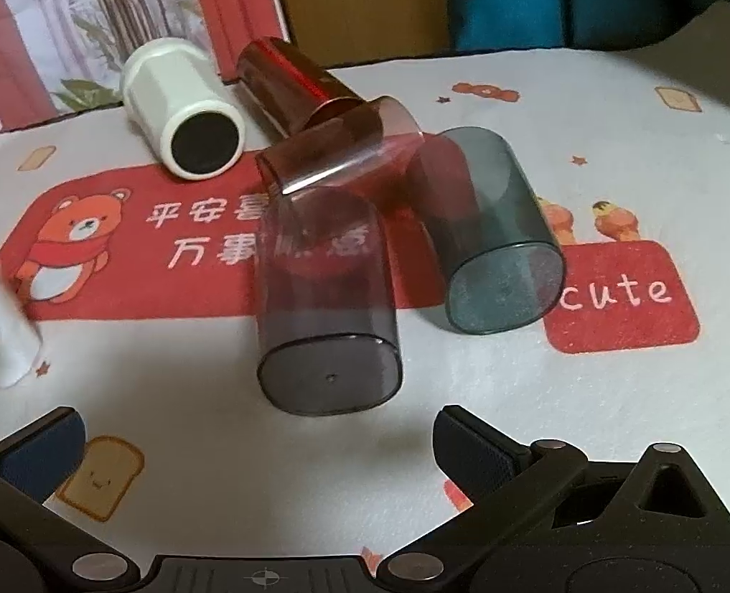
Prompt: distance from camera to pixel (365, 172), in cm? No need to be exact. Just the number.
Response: 30

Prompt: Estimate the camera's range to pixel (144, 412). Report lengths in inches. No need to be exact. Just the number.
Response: 10

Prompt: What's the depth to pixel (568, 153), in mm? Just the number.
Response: 366

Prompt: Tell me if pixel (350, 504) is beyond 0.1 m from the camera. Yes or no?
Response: yes

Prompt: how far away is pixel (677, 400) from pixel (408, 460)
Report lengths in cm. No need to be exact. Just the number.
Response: 14

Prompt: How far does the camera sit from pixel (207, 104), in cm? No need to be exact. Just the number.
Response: 36

